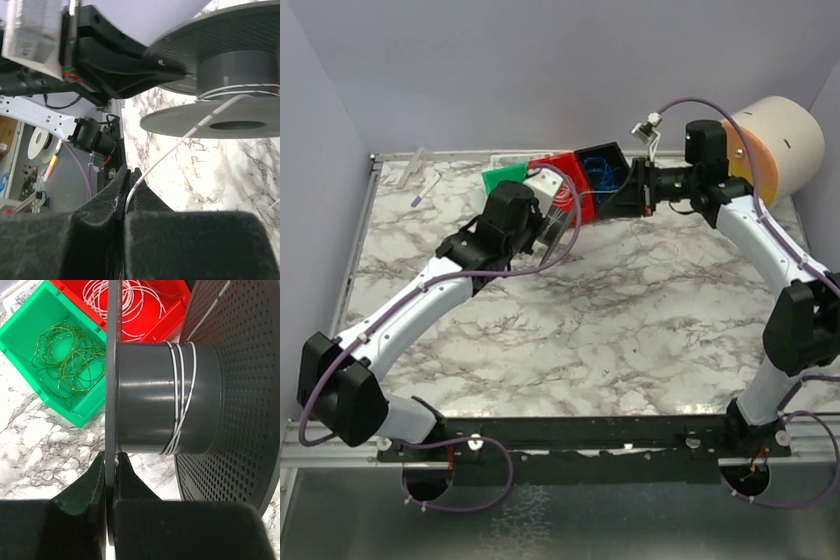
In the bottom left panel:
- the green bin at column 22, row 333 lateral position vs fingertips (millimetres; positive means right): -151
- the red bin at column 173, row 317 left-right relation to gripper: right
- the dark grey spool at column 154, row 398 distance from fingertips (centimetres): 4.3
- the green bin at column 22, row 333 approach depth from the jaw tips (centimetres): 27.1
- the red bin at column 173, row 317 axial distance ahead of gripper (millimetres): 251
